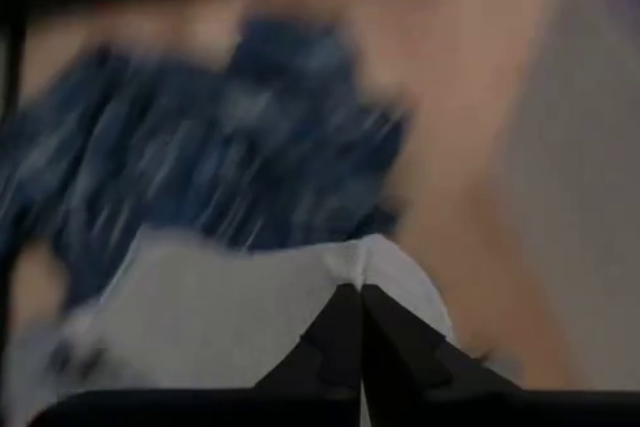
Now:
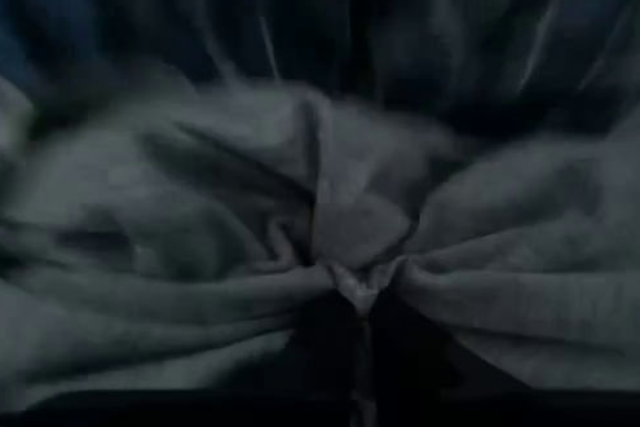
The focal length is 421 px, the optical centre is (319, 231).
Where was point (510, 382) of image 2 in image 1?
on the gripper
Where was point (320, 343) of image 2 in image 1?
on the gripper
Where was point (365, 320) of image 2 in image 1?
on the gripper
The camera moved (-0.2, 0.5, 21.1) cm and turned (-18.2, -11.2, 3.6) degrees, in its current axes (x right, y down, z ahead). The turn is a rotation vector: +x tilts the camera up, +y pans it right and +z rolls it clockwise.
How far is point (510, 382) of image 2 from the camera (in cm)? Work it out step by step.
Same point in image 1: it moves with the camera, so can't triangulate
Depth by eye ≈ 6.0 cm
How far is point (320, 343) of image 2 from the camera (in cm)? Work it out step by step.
Same point in image 1: it moves with the camera, so can't triangulate
Depth by eye ≈ 7.2 cm
